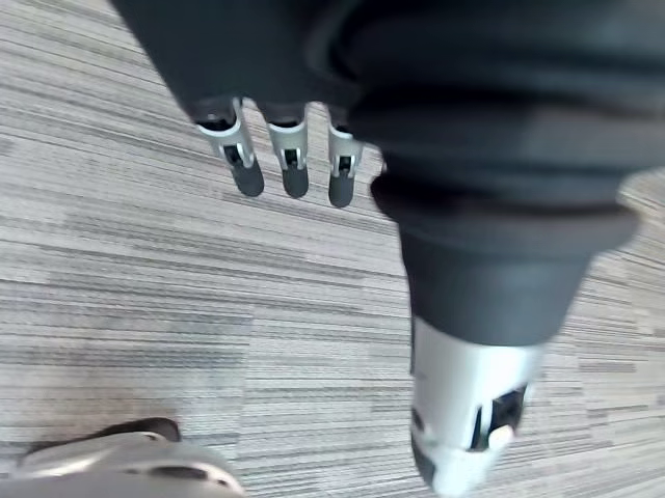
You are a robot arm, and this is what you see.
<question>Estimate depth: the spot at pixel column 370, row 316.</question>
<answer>67.5 centimeters</answer>
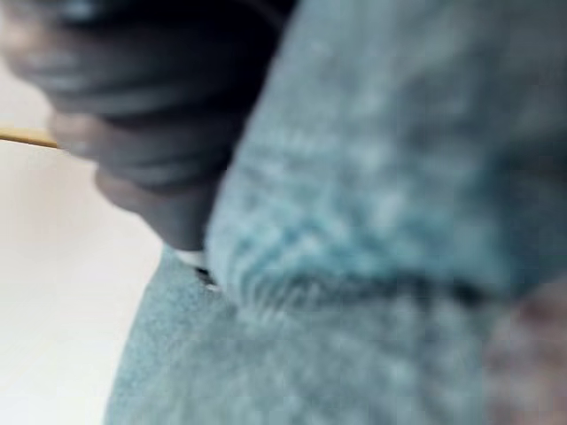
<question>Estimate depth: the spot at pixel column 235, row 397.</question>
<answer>7.4 centimeters</answer>
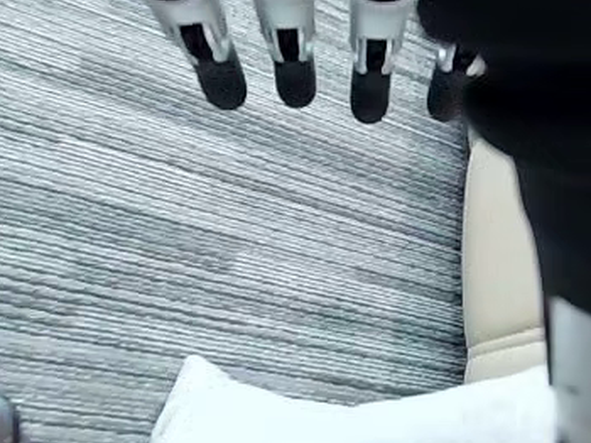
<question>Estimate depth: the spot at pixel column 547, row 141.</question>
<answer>5.2 centimeters</answer>
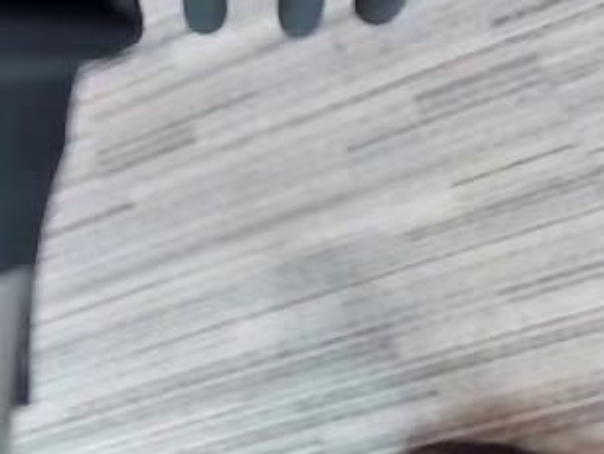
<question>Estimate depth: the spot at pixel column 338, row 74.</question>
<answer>62.8 centimeters</answer>
